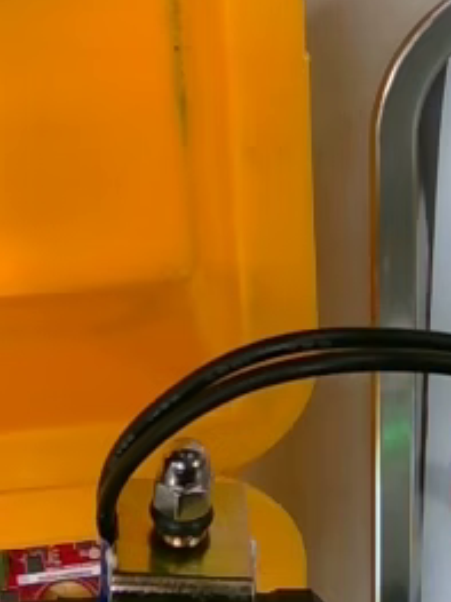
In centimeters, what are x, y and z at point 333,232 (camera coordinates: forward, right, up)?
(26.3, 3.1, 2.0)

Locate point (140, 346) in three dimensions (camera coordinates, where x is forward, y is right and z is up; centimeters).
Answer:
(23.3, -2.2, -1.1)

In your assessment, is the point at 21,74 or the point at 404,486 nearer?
the point at 21,74

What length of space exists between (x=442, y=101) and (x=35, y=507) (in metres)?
0.15

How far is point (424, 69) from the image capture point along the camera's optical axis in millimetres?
216

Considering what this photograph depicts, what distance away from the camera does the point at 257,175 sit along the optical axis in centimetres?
18.4

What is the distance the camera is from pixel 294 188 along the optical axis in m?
0.19

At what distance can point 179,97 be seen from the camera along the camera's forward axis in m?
0.24

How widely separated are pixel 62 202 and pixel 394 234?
90mm

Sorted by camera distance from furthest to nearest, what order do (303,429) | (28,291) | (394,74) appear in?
(303,429), (28,291), (394,74)

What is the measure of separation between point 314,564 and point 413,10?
0.593ft

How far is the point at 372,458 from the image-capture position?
0.26m

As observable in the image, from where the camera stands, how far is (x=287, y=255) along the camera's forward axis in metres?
0.19

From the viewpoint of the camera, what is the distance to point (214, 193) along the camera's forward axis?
21.7 cm

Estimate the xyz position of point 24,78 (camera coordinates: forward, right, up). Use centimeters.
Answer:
(23.3, -5.4, 5.9)

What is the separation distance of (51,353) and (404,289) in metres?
0.09

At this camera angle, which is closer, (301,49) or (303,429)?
(301,49)

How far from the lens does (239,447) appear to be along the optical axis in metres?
0.21

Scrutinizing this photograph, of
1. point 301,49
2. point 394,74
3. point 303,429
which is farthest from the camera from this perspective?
point 303,429

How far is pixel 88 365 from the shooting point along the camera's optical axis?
227 mm

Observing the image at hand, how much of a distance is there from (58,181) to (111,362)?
0.06m

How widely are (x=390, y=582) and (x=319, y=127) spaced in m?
0.14
